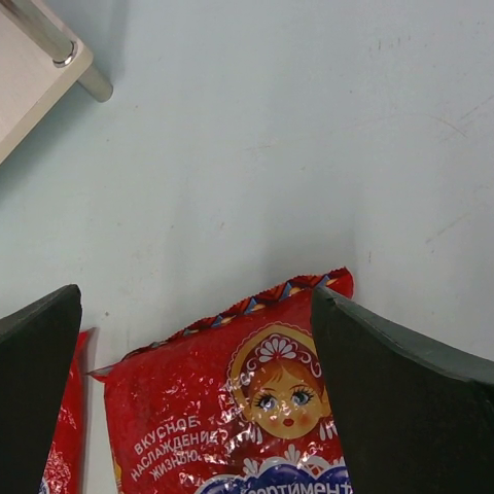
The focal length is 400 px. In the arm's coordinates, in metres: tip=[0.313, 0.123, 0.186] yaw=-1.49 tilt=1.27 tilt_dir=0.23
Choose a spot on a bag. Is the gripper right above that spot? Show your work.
Bag: at (218, 409)
Going straight down, the gripper lands at: (282, 337)
Offset right in the image ≈ -0.044 m
Offset up in the image ≈ -0.043 m
Image right, in the arm's axes = (cos(yaw), sin(yaw)) = (cos(-1.49), sin(-1.49)) = (0.081, -0.997)
Image up, in the arm's axes = (-sin(yaw), cos(yaw)) = (0.997, 0.081)
Move = offset right × image right + offset up × image up = -0.044 × (0.081, -0.997) + (-0.043) × (0.997, 0.081) = (-0.046, 0.040) m
New position = tip + move = (0.313, 0.123) + (-0.046, 0.040) = (0.267, 0.163) m
Length of the move = √((-0.046)² + 0.040²) = 0.061 m
Lined up (within 0.02 m)? 0.061 ≥ 0.02, so no
